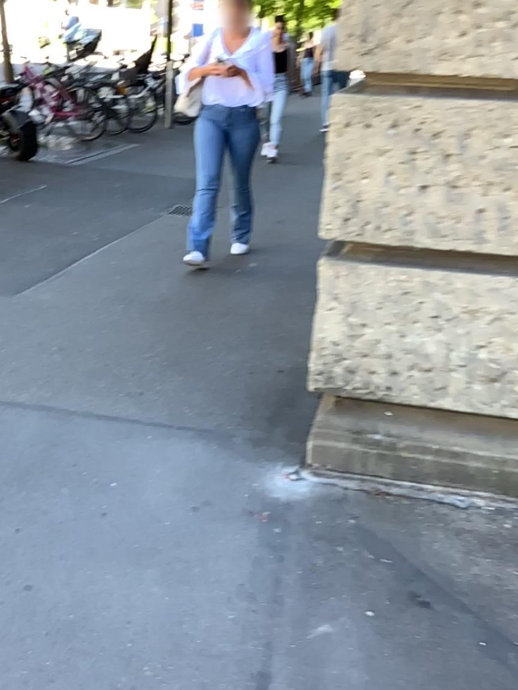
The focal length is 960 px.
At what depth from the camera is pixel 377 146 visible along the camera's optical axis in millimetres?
2852

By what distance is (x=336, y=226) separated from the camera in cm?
296

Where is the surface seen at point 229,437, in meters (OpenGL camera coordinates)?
(-0.11, -0.33, -3.45)

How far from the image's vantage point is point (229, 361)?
13.8 ft

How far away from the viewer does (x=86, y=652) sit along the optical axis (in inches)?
87.7

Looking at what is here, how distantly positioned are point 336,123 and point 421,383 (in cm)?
85

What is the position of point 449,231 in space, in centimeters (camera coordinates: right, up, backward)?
(57, 34, -290)

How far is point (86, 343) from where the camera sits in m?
4.30

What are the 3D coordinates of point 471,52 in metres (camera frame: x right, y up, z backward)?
(0.60, 0.83, -2.73)

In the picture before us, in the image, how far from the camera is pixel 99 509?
2.88m

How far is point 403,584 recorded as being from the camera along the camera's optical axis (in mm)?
2624

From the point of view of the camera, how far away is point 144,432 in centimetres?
343

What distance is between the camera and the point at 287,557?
2711 millimetres

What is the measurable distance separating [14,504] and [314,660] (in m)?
1.07
